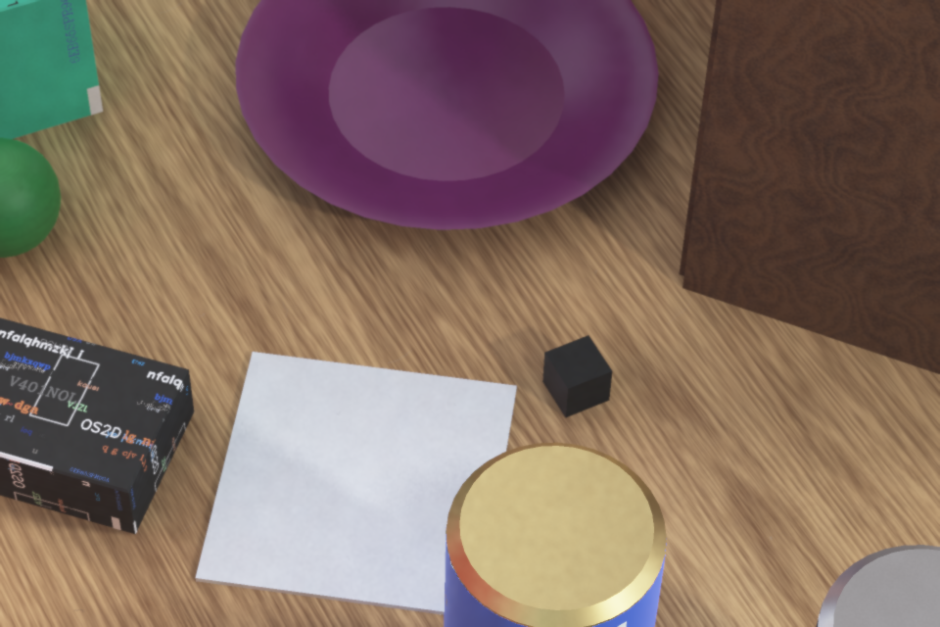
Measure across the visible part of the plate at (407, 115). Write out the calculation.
Actual size ≈ 16.1 cm
Endpoints: (243, 115), (650, 115)
Size in pixels = 650 - 243 = 407 px
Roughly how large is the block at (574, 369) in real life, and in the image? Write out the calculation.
Actual size ≈ 2.5 cm
Endpoints: (565, 345), (590, 407)
Size in pixels = √((590 - 565)² + (407 - 345)²) = 67 px
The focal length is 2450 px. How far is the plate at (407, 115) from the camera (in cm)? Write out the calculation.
Distance = focal length · actual size / size in pixels = 2450 · 16.1 / 407 = 96.9 cm
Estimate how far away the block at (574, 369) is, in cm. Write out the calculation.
Distance = focal length · actual size / size in pixels = 2450 · 2.5 / 67 = 91.4 cm
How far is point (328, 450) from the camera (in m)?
0.89
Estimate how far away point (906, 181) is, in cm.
84.7
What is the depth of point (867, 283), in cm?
89.5
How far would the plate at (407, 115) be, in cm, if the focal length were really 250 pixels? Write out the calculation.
Distance = focal length · actual size / size in pixels = 250 · 16.1 / 407 = 9.9 cm
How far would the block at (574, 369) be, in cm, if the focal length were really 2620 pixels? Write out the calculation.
Distance = focal length · actual size / size in pixels = 2620 · 2.5 / 67 = 97.8 cm
